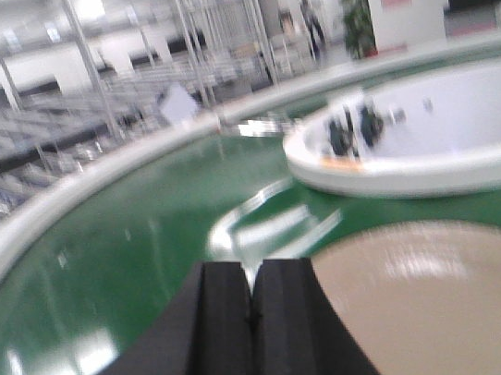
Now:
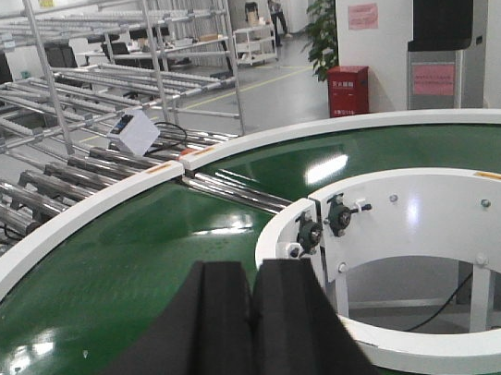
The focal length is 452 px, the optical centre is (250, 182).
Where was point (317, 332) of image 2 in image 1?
on the gripper
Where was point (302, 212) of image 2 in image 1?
[332, 120]
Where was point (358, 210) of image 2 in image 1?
[391, 119]
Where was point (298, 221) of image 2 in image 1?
[327, 127]
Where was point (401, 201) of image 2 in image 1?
[436, 106]
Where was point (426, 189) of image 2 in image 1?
[461, 89]
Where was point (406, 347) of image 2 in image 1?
[431, 166]
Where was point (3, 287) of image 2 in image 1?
[53, 207]
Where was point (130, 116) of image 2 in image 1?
[168, 90]
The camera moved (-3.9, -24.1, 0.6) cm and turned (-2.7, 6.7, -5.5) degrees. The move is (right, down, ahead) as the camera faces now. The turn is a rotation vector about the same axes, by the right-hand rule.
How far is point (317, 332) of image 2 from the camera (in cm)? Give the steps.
Same point in image 1: it moves with the camera, so can't triangulate
Depth: about 9.1 cm
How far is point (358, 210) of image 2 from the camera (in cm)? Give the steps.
Same point in image 1: (391, 119)
Lens distortion: small
Without the rotation = (391, 119) rotated by (2.7, -6.7, 5.5) degrees = (342, 110)
Parallax in y = 110 - 210 = -100 px
Pixels from centre = 110 - 182 = -72 px
Depth = (focal length * move down - pixels from centre * move ahead) / parallax = (452 * (-24.1) - (-72) * 0.6) / (-100) = (-10893.2 - (-43.2)) / (-100) = -10850 / (-100) = 108.5 cm
